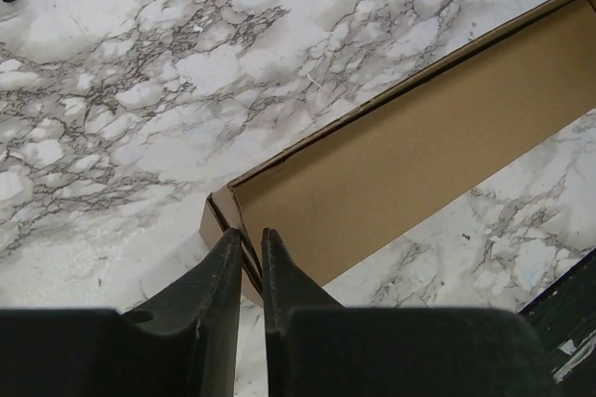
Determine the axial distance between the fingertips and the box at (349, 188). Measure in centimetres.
4
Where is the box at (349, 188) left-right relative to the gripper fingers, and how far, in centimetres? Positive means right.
4
